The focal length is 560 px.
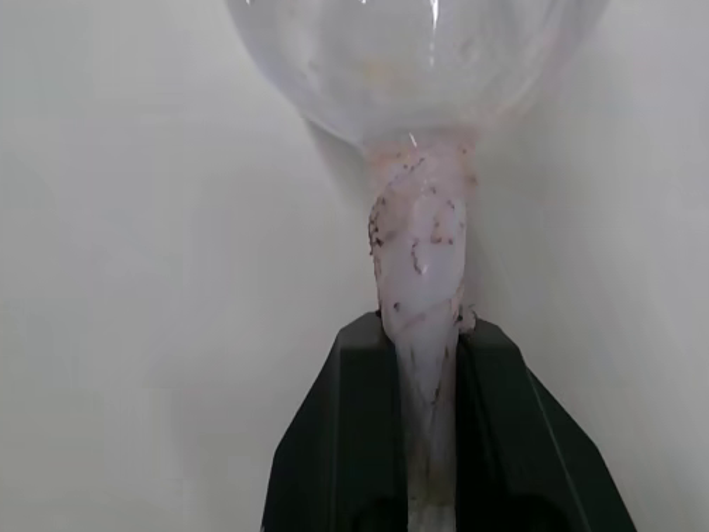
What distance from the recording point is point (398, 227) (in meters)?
0.076

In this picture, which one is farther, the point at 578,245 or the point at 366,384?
the point at 578,245

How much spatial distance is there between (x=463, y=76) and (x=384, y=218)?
0.117ft

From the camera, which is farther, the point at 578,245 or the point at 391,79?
the point at 578,245

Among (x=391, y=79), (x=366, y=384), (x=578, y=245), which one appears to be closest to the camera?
(x=366, y=384)

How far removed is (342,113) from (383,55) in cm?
1.2

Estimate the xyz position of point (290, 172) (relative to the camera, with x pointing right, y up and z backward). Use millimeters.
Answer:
(-15, 22, -134)

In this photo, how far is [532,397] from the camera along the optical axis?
0.225 feet

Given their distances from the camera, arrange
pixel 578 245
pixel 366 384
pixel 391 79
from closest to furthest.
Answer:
pixel 366 384 → pixel 391 79 → pixel 578 245

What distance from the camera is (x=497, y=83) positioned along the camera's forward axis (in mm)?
99

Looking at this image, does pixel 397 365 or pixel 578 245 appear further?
pixel 578 245

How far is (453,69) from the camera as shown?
0.097 meters

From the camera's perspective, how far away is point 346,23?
0.099 meters

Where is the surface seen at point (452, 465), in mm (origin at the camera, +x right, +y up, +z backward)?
(13, -27, -75)

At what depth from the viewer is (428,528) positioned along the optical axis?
0.076 m

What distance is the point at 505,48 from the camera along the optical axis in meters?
0.100

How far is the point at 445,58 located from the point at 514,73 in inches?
0.56

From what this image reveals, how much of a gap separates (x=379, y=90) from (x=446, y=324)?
0.045 m

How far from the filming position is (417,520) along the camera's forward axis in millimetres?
76

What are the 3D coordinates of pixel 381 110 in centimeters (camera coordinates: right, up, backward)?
(0.5, 2.7, -9.6)

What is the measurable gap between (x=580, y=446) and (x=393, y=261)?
3.3cm

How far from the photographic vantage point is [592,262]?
13.8 centimetres
